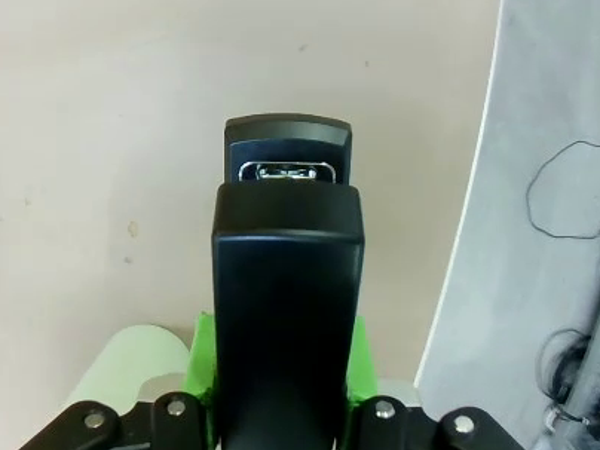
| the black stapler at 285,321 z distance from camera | 10.0 cm |
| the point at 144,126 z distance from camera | 33.0 cm |
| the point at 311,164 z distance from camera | 12.0 cm |
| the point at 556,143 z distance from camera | 126.4 cm |
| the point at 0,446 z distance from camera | 39.1 cm |
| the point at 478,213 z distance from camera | 129.6 cm |
